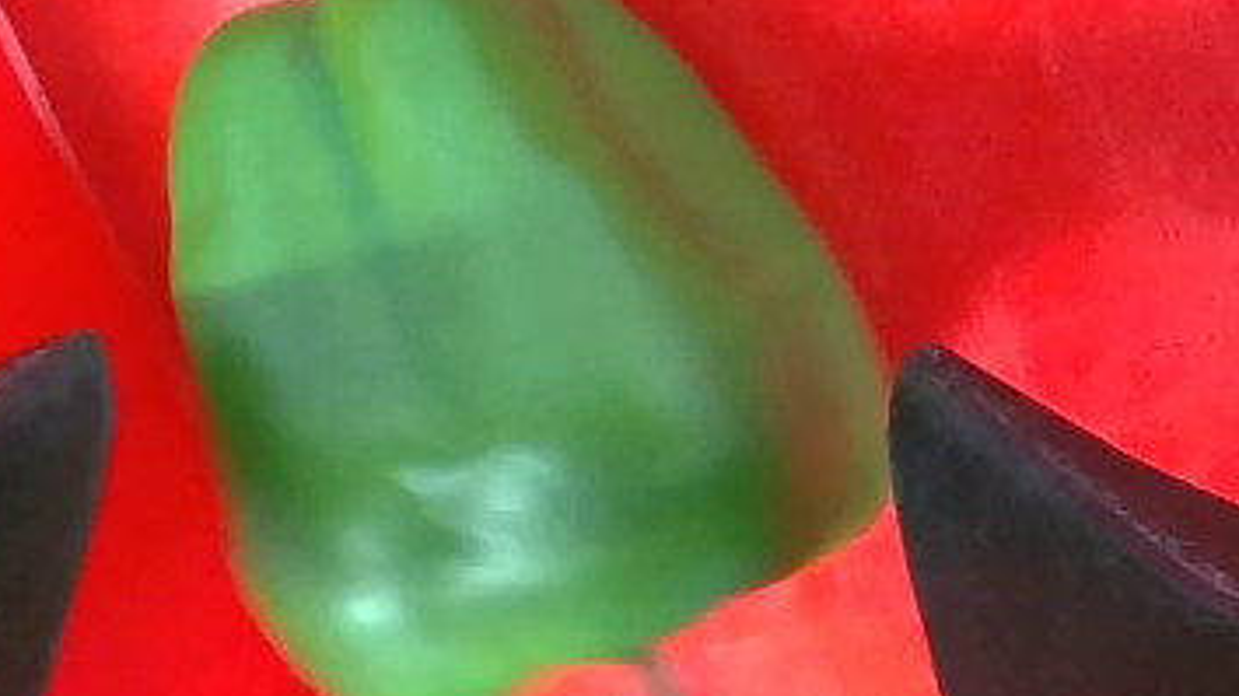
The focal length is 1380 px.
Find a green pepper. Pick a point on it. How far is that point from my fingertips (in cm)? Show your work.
Where the fingertips would meet: at (489, 381), depth ≈ 14.9 cm
Green pepper: at (537, 354), depth ≈ 14.5 cm
Ahead = object depth - fingertip depth = 14.5 - 14.9 = -0.4 cm
Right of the fingertips ≈ 0.5 cm
Down from the fingertips ≈ -0.3 cm
Straight-line distance = √(ahead² + right² + down²) = √((-0.4)² + 0.5² + (-0.3)²) = 0.7 cm
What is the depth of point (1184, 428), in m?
0.189
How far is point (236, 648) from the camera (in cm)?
22.0
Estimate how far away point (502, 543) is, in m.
0.143
